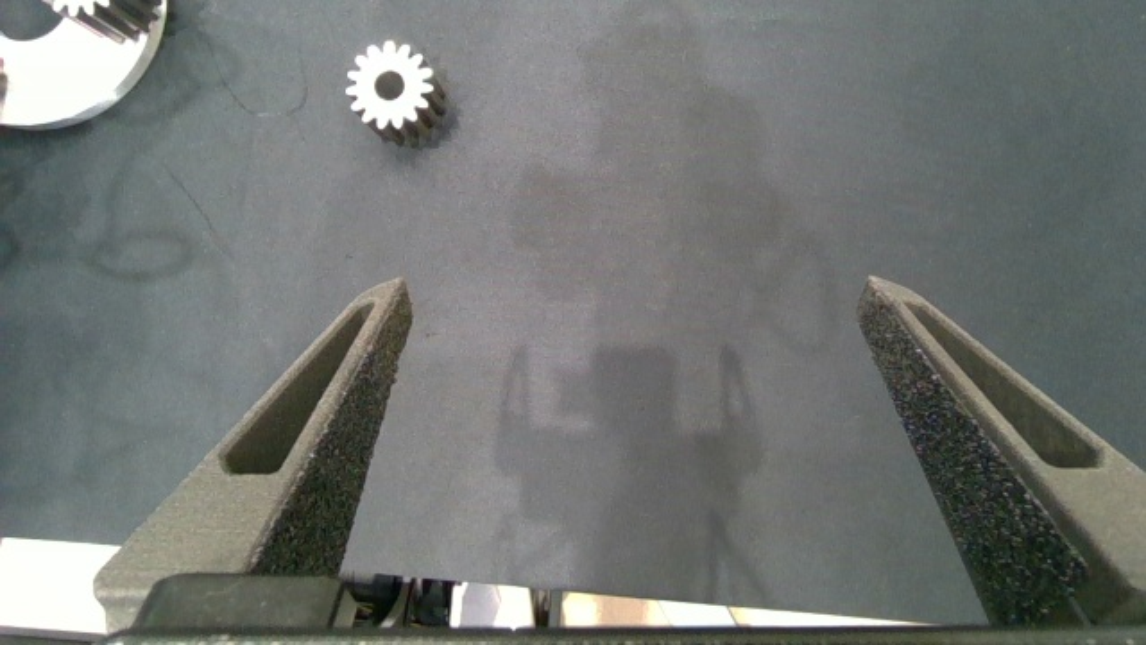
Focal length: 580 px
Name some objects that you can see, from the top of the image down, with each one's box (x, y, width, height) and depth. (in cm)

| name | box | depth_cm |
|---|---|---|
| white ring-shaped plate | [0, 0, 168, 129] | 29.8 |
| small metal gear | [346, 41, 100, 106] | 28.9 |

